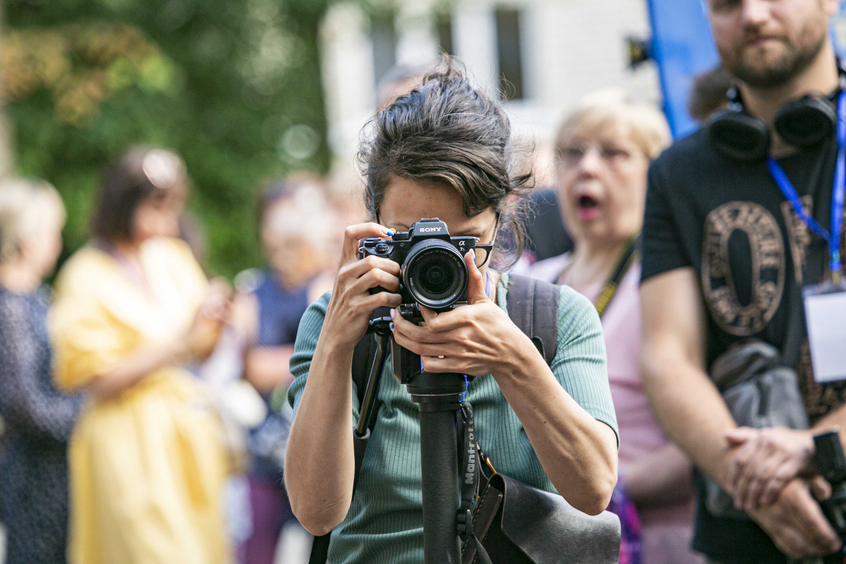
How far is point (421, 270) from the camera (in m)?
3.271
